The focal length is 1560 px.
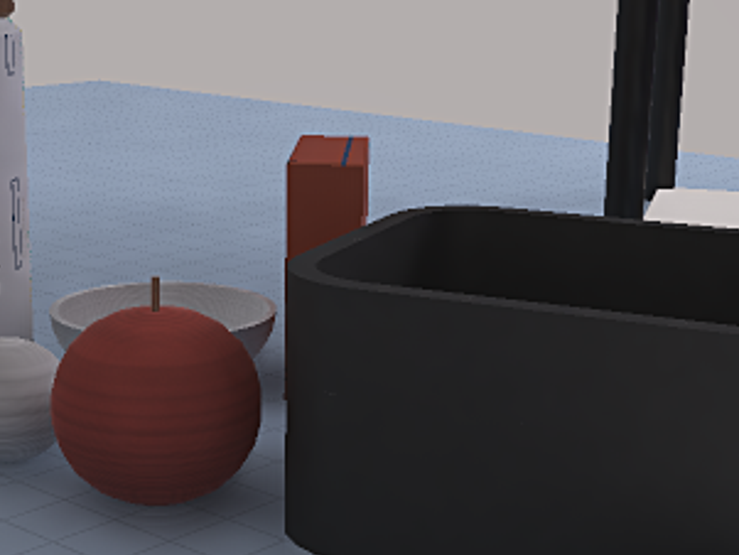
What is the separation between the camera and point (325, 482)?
1.385 ft

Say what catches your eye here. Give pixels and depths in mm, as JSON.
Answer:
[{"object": "bin", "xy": [615, 403], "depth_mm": 385}]

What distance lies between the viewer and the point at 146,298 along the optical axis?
0.62 meters

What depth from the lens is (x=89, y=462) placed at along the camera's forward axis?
441 millimetres

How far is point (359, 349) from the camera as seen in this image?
0.41 meters

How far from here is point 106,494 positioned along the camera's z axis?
1.486ft
